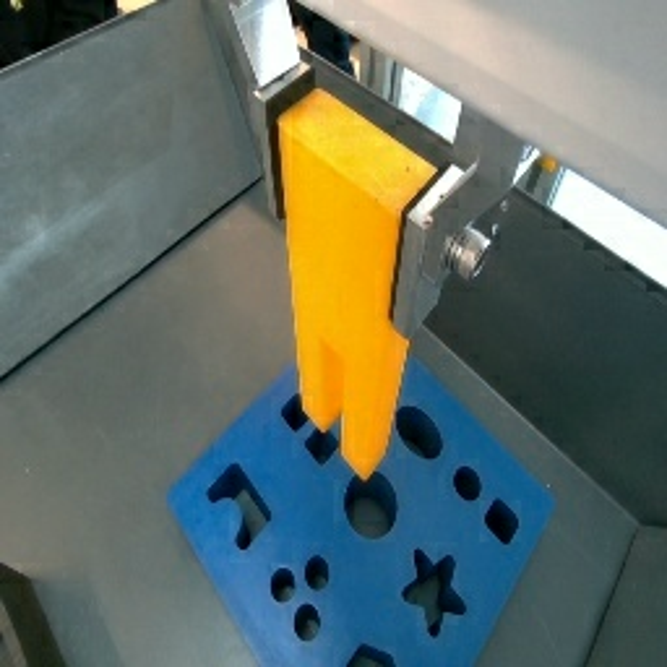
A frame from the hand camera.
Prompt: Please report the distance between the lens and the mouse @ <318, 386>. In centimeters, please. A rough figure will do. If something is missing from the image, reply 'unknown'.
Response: unknown

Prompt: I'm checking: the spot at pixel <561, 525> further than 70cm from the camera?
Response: No

